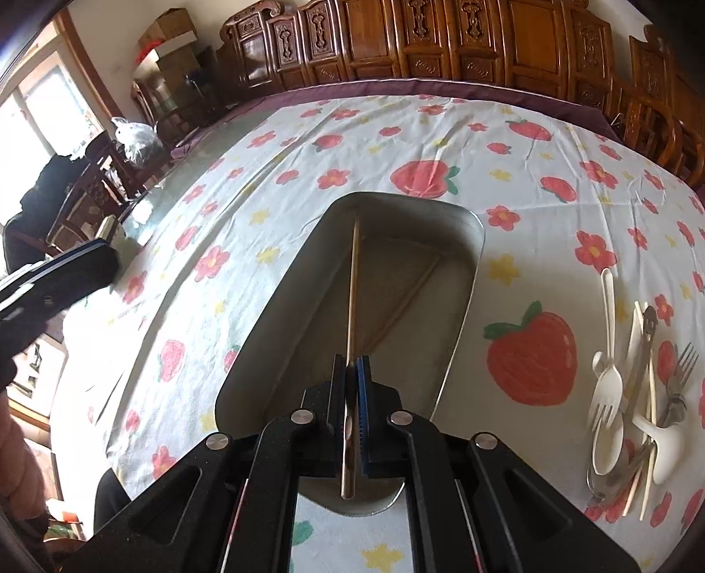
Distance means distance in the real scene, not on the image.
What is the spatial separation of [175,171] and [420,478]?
820mm

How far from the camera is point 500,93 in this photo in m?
0.64

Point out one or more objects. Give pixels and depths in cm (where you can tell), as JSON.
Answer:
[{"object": "cloth", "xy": [308, 146], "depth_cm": 39.7}, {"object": "metal tray", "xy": [466, 282], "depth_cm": 20.8}, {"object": "chopstick", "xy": [353, 287]}]

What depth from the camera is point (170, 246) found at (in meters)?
0.36

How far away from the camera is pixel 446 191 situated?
0.27 meters

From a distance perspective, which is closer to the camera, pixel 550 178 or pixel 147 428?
pixel 147 428

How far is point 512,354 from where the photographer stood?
17.1cm

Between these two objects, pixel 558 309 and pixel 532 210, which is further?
pixel 532 210

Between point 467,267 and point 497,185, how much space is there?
13.2 cm

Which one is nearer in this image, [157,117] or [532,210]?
[532,210]

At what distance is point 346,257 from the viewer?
0.808 ft

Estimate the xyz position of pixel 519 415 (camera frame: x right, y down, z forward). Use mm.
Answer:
(116, 81, 147)

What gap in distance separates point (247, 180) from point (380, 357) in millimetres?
356

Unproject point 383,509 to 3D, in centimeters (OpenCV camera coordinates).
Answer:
(1.5, 10.0, 10.0)

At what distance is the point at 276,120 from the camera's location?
53.3 cm

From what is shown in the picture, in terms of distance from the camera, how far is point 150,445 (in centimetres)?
19.4

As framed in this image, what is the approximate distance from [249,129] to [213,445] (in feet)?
2.36

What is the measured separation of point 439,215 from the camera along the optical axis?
0.639 ft
